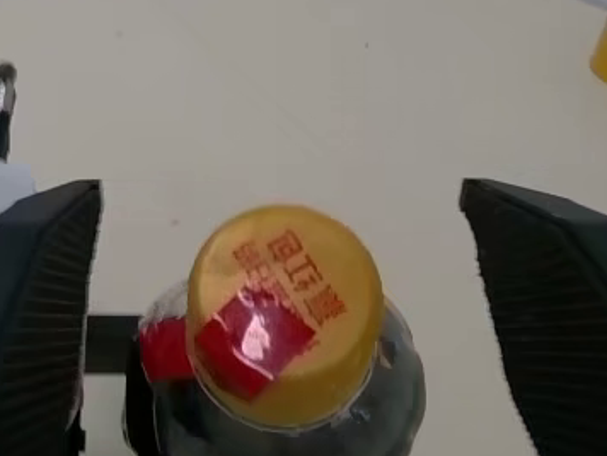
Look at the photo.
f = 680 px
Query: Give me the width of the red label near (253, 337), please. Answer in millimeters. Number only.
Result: 16
